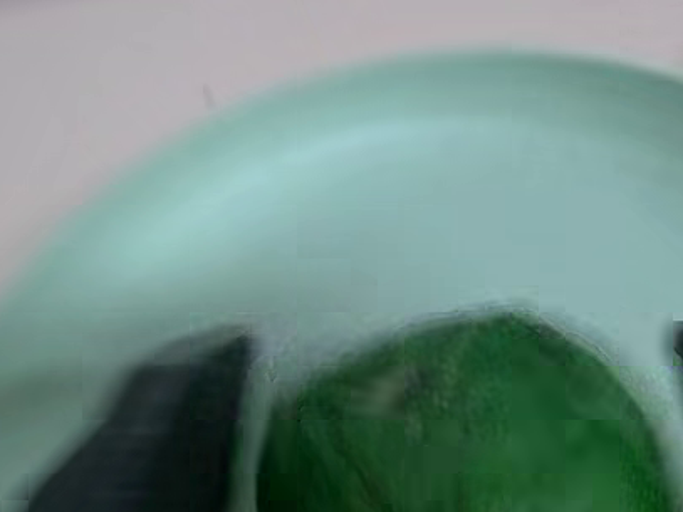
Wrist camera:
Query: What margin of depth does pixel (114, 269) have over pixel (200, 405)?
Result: The gap is 8.3 cm.
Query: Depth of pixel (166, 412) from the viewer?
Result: It's roughly 7.2 cm from the lens.
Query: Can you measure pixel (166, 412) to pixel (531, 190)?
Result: ~12.2 cm
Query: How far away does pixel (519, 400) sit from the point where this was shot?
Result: 8.1 cm.
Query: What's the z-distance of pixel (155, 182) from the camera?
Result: Somewhere near 17.6 cm.
